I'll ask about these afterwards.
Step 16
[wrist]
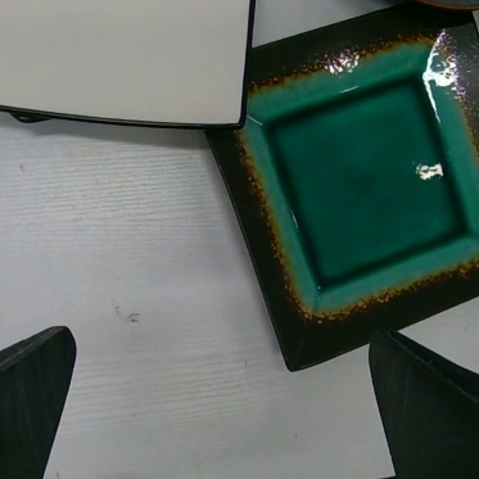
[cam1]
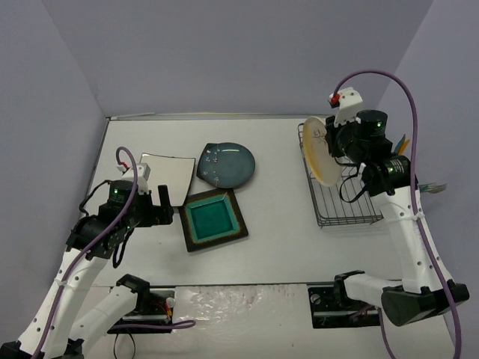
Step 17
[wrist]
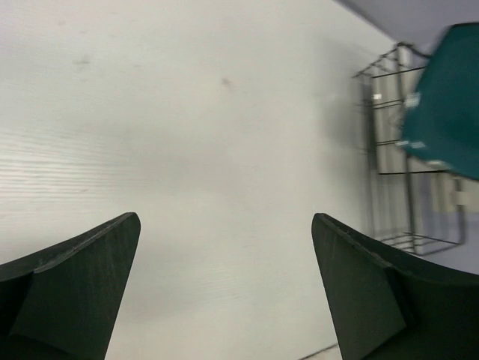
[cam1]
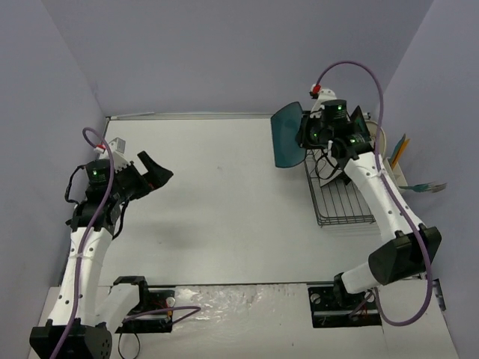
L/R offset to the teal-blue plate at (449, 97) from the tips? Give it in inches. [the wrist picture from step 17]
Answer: 11.2 to the right
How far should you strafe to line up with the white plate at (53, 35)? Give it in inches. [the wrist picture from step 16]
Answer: 4.0 to the left
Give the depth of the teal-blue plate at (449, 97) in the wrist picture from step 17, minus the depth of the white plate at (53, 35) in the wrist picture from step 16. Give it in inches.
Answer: 3.7
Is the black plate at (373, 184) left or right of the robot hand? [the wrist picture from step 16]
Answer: right
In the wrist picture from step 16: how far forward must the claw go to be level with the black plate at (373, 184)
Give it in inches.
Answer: 7.5
